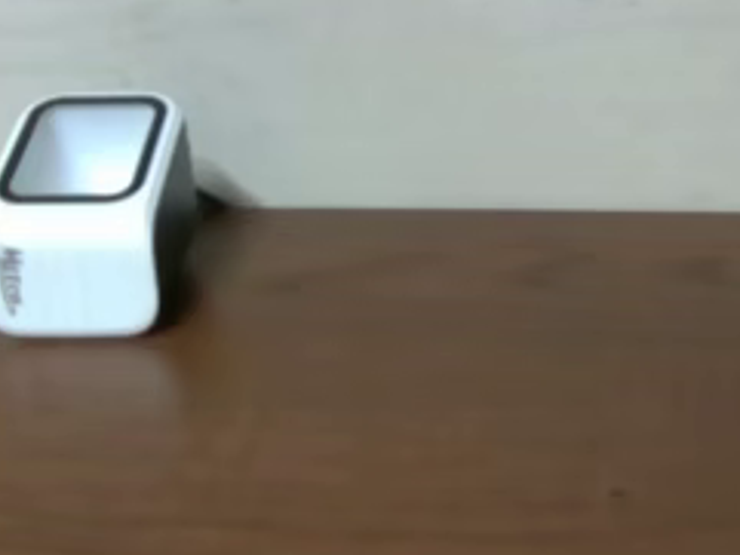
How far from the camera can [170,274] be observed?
0.516 metres

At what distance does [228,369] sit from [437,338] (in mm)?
98

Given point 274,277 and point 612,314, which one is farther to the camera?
point 274,277

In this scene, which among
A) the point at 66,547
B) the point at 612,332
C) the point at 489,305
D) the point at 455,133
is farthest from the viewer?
the point at 455,133

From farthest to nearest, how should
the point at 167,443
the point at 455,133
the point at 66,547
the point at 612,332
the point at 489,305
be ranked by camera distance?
the point at 455,133
the point at 489,305
the point at 612,332
the point at 167,443
the point at 66,547

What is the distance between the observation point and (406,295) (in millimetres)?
520

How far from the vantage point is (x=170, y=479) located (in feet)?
1.306

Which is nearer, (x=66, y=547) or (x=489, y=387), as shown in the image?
(x=66, y=547)

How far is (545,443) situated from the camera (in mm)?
397

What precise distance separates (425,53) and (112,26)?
18.1 centimetres

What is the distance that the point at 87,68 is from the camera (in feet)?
2.028

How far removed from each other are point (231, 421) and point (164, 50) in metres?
0.265

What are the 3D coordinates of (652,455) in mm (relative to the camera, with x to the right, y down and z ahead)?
(113, 71, 382)

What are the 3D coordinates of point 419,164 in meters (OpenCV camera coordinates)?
(0.032, -0.067, 0.608)

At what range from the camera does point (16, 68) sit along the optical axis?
2.054 feet

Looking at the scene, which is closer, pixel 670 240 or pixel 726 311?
pixel 726 311

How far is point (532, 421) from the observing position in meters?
0.411

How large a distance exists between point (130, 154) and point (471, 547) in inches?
10.82

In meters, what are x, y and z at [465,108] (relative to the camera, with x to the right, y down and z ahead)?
(0.058, -0.097, 0.588)

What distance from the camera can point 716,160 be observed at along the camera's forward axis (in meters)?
0.574

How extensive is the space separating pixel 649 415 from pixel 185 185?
0.289 m

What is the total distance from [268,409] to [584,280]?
18.5cm

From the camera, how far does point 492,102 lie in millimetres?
583
